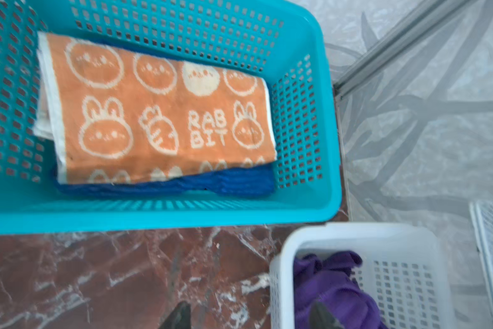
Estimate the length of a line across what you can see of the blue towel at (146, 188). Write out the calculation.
True size ~ 25.3 cm
Endpoints: (71, 194), (275, 179)
Size in the image = sqrt((275 - 71)**2 + (194 - 179)**2) = 205 px
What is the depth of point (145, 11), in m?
0.255
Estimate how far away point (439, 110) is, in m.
0.316
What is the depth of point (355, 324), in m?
0.251
